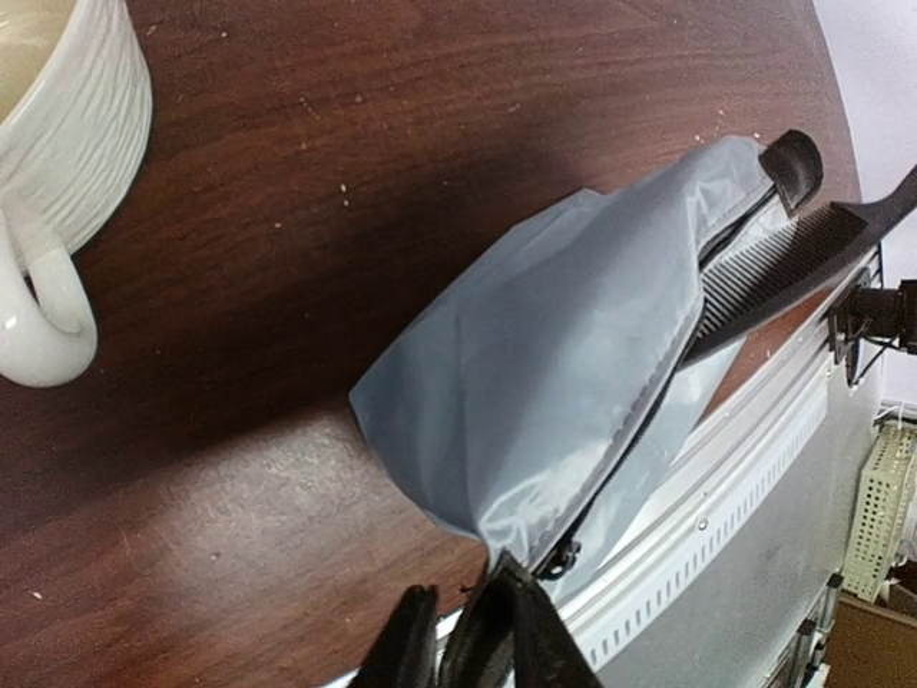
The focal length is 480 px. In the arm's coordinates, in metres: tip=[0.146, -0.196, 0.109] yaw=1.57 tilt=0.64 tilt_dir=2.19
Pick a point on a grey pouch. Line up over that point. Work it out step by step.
Grey pouch: at (502, 412)
Spot straight below the gripper: (476, 608)
Error right in the image ≈ 0.011 m
Error up in the image ≈ 0.041 m
Image right, in the arm's axes = (cos(yaw), sin(yaw)) = (cos(1.57), sin(1.57)) = (0.001, 1.000)
Image up, in the arm's axes = (-sin(yaw), cos(yaw)) = (-1.000, 0.001)
Move = error right × image right + error up × image up = 0.011 × (0.001, 1.000) + 0.041 × (-1.000, 0.001) = (-0.041, 0.011) m
Goal = tip + move = (0.146, -0.196) + (-0.041, 0.011) = (0.105, -0.185) m
Length of the move = √((-0.041)² + 0.011²) = 0.042 m
Lined up already (within 0.02 m)? 0.042 ≥ 0.02, so no
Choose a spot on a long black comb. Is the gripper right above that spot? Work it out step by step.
Long black comb: at (771, 275)
Spot straight below the gripper: (476, 608)
Error right in the image ≈ 0.093 m
Error up in the image ≈ 0.075 m
Image right, in the arm's axes = (cos(yaw), sin(yaw)) = (cos(1.57), sin(1.57)) = (0.001, 1.000)
Image up, in the arm's axes = (-sin(yaw), cos(yaw)) = (-1.000, 0.001)
Move = error right × image right + error up × image up = 0.093 × (0.001, 1.000) + 0.075 × (-1.000, 0.001) = (-0.075, 0.093) m
Goal = tip + move = (0.146, -0.196) + (-0.075, 0.093) = (0.071, -0.103) m
Length of the move = √((-0.075)² + 0.093²) = 0.119 m
Lined up (within 0.02 m)? 0.119 ≥ 0.02, so no
